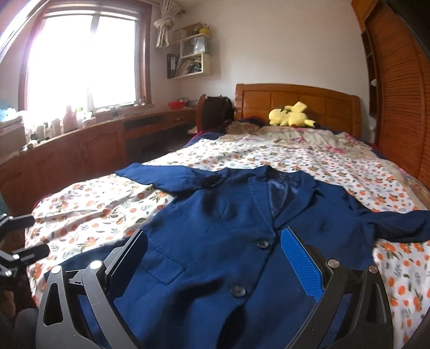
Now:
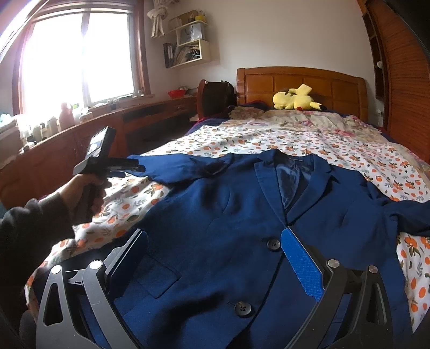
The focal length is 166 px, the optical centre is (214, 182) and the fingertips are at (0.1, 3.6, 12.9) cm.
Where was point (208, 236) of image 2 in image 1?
[209, 236]
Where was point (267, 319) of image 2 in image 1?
[258, 299]
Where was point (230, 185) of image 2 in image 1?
[227, 196]
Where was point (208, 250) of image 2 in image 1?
[208, 247]
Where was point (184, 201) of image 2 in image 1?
[187, 208]
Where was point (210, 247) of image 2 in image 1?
[210, 245]
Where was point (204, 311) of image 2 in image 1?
[207, 294]
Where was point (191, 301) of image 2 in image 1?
[196, 286]
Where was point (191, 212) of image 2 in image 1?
[193, 217]
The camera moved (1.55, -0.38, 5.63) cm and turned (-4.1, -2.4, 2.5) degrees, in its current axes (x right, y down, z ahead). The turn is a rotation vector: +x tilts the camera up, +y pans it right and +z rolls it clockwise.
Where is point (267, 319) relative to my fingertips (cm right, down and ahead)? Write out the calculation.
In image 1: (258, 299)
Lens distortion: too large to triangulate
Depth by eye ~ 11.6 cm
Right of the camera ~ 5.3 cm
Down from the camera ~ 13.7 cm
From the fingertips = (right, down, depth) - fingertips = (5.3, 13.7, 11.6) - (0.1, 3.6, 12.9) = (5.2, 10.1, -1.3) cm
If I closed now, would that point be between the fingertips? no
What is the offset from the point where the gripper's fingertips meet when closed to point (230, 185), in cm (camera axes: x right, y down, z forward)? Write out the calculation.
In image 1: (227, 196)
Lens distortion: small
Without the rotation = (227, 196) rotated by (4.1, 2.4, -2.5) degrees = (234, 183)
Shift in x = 234 - 230 = 4 px, too small to triangulate
Depth by eye ~ 36.7 cm
Right of the camera = (x - centre x) * depth / focal length = (230 - 214) * 36.7 / 166 = 3.5 cm
Down from the camera = (y - centre y) * depth / focal length = (185 - 182) * 36.7 / 166 = 0.7 cm
From the fingertips = (right, down, depth) - fingertips = (3.5, 0.7, 36.7) - (0.1, 3.6, 12.9) = (3.4, -2.9, 23.8) cm
If I closed now, would that point be between the fingertips? no
